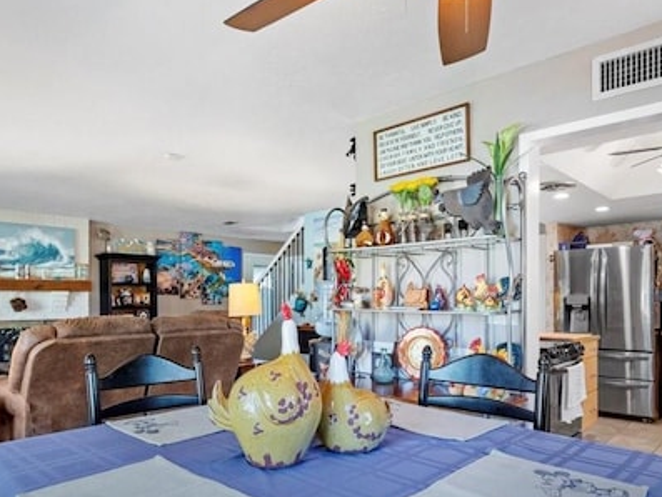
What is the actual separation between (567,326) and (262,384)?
16.8 feet

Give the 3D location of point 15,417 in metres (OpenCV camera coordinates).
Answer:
(-1.88, 1.01, 2.69)

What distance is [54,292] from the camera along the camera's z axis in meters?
6.02

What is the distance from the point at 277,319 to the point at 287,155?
2857mm

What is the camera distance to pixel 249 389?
1005 millimetres

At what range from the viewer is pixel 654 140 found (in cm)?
392

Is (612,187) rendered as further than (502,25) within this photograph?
Yes

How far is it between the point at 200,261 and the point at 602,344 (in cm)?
558

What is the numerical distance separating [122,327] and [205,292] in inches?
191

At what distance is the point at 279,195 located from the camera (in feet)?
17.6

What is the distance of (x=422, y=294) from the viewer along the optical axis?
271cm

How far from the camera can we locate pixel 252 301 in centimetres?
510

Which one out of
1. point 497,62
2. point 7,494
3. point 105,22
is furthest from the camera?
point 497,62

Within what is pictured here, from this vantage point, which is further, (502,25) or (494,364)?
(502,25)

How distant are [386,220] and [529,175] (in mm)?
754

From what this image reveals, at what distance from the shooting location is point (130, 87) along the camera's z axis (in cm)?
258

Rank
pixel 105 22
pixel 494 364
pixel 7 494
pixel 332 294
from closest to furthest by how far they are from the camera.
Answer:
pixel 7 494 → pixel 494 364 → pixel 105 22 → pixel 332 294

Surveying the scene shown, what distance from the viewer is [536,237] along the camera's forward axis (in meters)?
2.52

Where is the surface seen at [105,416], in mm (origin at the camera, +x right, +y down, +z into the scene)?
(-711, 529, 1455)

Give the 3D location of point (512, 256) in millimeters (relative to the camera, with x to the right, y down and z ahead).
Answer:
(862, 46, 2491)

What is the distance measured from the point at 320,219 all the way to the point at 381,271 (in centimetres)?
357

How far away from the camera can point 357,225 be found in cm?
293

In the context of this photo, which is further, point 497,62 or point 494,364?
point 497,62
